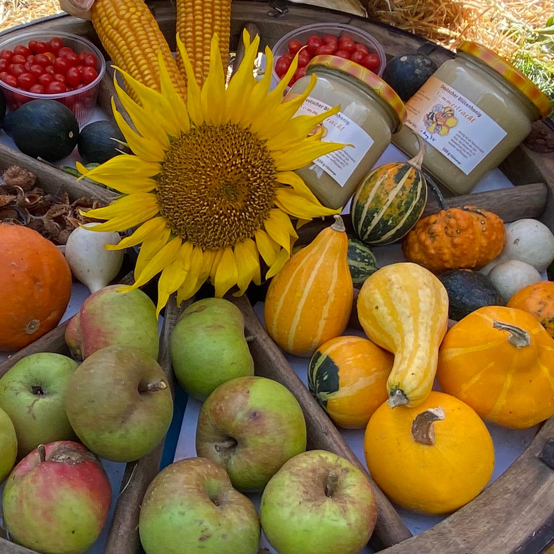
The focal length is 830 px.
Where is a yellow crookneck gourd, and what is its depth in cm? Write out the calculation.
Position in the image: (406, 327)
Edge pixels: (398, 264), (414, 405)
Apparent span = sqrt((414 - 398)^2 + (405 - 264)^2) = 142 px
Actual span: about 9.3 cm
Distance = focal length * actual span / apparent span = 830 * 9.3 / 142 = 54.4 cm
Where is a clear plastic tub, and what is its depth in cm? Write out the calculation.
Position in the image: (333, 32)
Edge pixels: (273, 45), (380, 43)
Apparent span = sqrt((380 - 273)^2 + (45 - 43)^2) = 107 px
Actual span: about 10.7 cm
Distance = focal length * actual span / apparent span = 830 * 10.7 / 107 = 83.0 cm
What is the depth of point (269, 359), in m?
0.58
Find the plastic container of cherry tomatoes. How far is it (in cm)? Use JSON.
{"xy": [67, 98], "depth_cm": 76.9}
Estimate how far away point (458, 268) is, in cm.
62.1
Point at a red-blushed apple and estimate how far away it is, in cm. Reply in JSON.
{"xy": [317, 511], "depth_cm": 46.8}
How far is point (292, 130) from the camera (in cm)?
54.2
